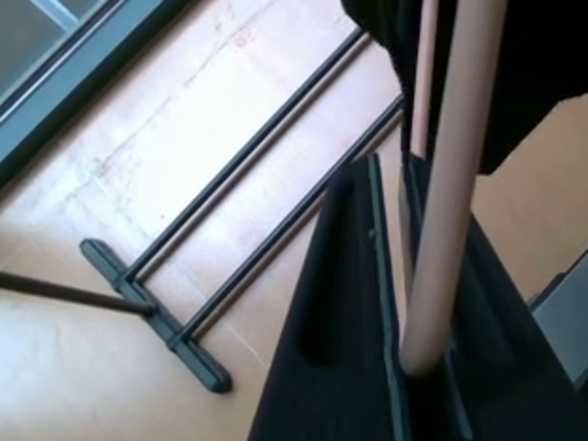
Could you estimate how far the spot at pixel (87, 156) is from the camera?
About 1.26 metres.
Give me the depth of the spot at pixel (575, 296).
About 0.88 metres.
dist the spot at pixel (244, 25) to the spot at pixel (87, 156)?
About 0.41 metres.
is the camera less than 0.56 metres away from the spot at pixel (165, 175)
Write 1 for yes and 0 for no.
0
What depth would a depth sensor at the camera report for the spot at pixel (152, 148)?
About 1.24 metres.
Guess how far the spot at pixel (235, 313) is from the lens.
About 1.12 metres.
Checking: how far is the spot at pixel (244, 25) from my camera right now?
About 1.26 metres.
